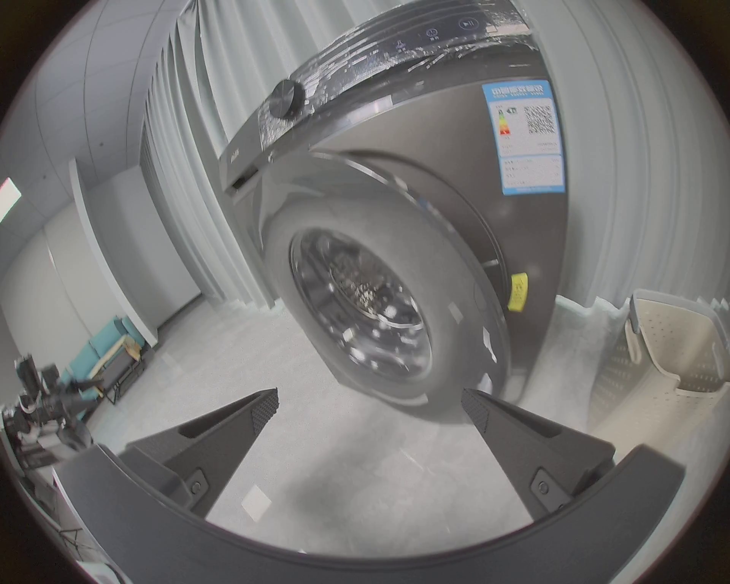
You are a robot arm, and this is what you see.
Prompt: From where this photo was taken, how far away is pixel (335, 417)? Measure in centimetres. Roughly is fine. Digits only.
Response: 66

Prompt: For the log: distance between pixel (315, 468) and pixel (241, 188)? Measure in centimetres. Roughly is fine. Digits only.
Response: 82

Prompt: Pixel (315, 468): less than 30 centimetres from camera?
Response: no

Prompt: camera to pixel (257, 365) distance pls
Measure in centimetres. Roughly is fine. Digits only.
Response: 106

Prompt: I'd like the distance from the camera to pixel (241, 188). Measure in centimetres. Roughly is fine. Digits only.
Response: 36

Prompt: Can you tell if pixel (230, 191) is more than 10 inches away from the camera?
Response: yes

